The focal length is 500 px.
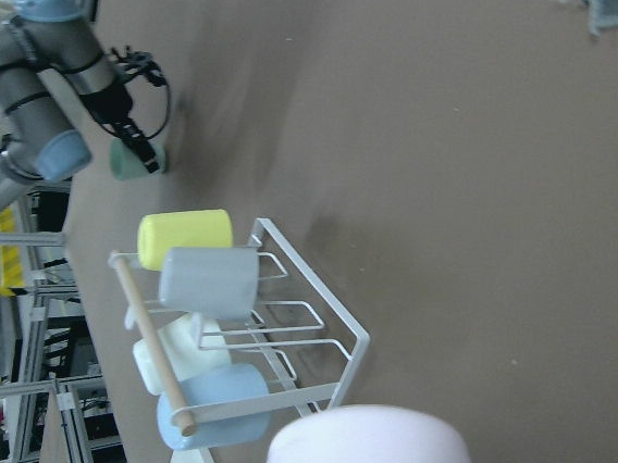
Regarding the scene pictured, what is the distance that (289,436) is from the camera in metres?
0.148

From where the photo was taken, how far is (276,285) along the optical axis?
2.003ft

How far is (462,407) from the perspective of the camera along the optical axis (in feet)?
1.269

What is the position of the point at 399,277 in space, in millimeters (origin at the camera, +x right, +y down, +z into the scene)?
(80, 41, 444)

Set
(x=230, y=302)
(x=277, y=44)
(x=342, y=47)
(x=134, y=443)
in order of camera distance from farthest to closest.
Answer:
(x=134, y=443) → (x=277, y=44) → (x=342, y=47) → (x=230, y=302)

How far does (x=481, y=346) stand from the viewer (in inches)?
14.73

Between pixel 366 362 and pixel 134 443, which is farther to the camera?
pixel 134 443

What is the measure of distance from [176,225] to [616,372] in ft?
1.315

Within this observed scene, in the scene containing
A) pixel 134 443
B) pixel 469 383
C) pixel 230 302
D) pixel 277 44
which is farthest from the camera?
pixel 134 443

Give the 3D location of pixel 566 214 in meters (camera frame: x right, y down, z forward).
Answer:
(0.168, -0.011, 0.323)

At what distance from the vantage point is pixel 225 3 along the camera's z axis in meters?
0.748

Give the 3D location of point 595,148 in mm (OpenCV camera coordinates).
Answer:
(180, -52, 309)

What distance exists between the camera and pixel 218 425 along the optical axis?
44.9 centimetres

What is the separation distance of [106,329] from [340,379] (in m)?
0.903

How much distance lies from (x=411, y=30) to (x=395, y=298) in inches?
9.36

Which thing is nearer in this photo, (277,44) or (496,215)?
(496,215)

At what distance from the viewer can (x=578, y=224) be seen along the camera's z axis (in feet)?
1.041

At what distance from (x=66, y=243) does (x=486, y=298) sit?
1.586 metres

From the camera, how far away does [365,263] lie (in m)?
0.482

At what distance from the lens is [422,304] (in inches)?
16.61

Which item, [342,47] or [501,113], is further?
[342,47]

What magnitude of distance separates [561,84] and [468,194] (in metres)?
0.101

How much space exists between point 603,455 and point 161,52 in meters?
0.945
